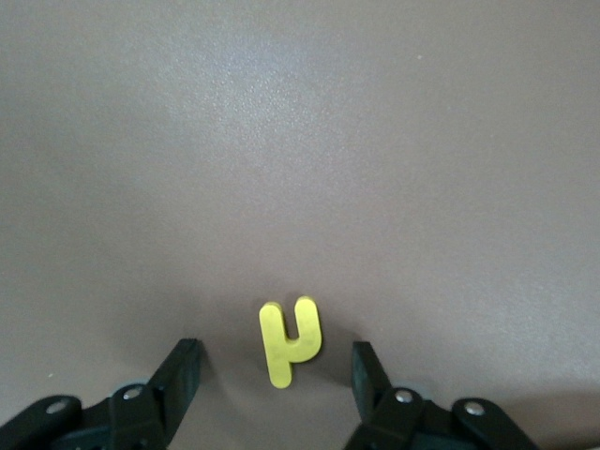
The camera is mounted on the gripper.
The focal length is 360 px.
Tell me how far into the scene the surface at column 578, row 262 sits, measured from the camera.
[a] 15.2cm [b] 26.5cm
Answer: [a] 15.2cm
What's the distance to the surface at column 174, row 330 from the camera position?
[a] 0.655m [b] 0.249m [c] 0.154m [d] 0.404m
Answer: [c] 0.154m
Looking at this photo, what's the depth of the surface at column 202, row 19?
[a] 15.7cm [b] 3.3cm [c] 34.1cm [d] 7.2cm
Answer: [a] 15.7cm
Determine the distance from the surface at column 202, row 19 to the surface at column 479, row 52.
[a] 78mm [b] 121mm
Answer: [b] 121mm
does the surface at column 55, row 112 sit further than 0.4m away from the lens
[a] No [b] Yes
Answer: [a] No
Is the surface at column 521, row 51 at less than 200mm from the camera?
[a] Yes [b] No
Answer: [a] Yes
